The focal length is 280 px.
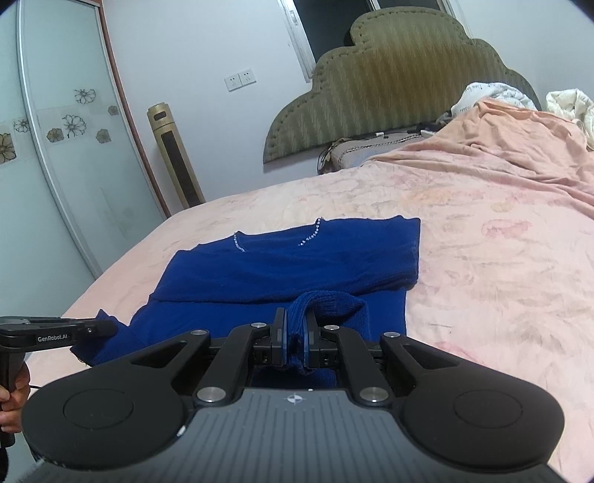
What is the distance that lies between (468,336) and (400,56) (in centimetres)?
166.1

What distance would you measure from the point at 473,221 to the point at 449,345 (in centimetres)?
23.6

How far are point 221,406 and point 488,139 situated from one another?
82.0 centimetres

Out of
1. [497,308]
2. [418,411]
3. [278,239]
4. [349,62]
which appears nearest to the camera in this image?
[418,411]

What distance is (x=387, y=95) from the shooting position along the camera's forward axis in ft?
4.484

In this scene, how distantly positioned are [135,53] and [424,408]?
2036mm

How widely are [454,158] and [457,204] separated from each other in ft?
0.717

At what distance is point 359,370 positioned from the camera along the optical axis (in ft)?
0.221

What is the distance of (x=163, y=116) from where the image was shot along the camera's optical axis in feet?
4.026

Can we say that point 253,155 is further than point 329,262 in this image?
Yes

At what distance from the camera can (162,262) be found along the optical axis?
0.586 meters

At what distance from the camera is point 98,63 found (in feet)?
3.547

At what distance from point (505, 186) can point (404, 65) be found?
1.319 m

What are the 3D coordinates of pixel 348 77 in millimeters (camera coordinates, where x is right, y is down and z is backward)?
(305, -969, -1326)

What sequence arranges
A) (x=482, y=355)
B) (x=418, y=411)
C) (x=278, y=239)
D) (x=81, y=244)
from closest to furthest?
(x=418, y=411) < (x=482, y=355) < (x=278, y=239) < (x=81, y=244)

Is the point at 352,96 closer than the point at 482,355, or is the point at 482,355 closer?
the point at 482,355

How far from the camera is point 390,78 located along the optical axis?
4.319 feet

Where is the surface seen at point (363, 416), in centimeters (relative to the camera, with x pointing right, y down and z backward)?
(1.5, 3.5, -4.9)

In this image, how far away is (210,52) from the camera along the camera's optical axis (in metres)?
1.282

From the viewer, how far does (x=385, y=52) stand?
1.238m

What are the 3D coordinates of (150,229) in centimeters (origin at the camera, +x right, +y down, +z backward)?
(-86.9, -11.9, -151.5)

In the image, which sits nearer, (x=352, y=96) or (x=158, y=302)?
(x=158, y=302)

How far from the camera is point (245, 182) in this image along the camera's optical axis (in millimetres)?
1651
